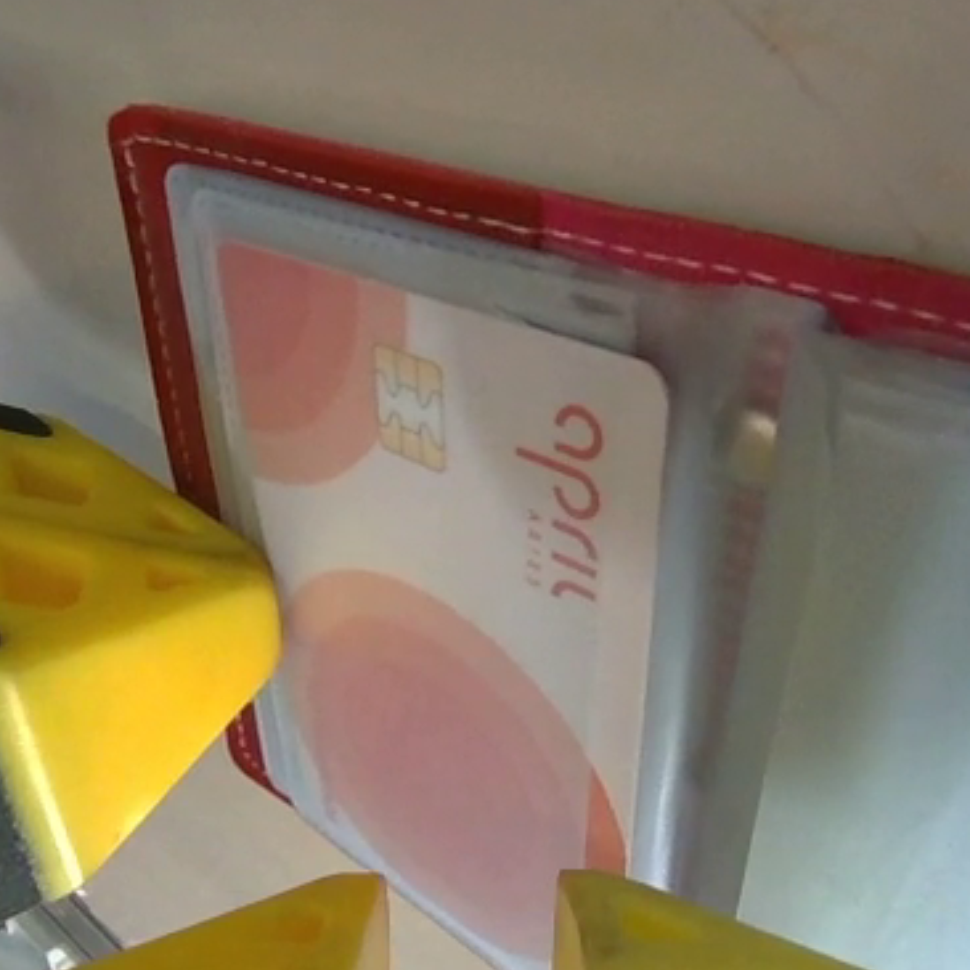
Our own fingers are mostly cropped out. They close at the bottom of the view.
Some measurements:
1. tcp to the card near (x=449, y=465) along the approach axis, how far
about 2.3 centimeters
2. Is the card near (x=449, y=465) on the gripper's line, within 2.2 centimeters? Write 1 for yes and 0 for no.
0
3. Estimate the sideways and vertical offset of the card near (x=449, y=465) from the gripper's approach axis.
left 0.2 centimeters / up 3.5 centimeters
